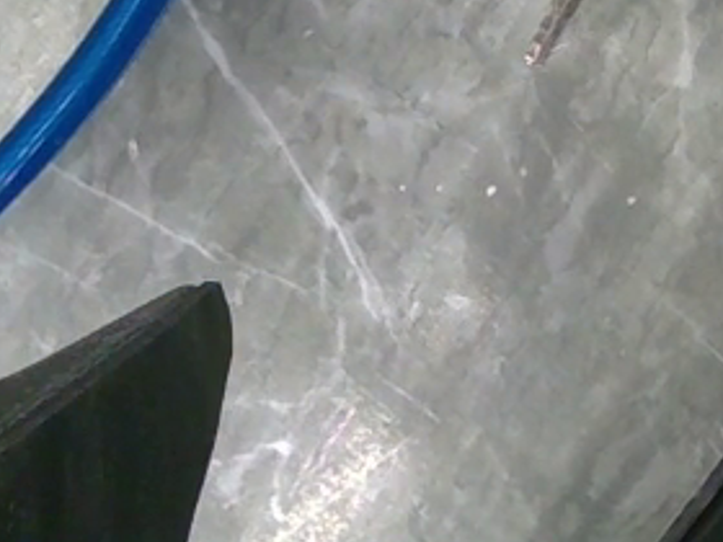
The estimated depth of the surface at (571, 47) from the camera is 320 mm.
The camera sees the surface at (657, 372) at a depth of 344 mm.
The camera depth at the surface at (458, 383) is 333 mm.
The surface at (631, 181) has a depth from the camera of 330 mm.
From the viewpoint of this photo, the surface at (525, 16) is 316 mm away.
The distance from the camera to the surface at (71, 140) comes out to 305 mm.
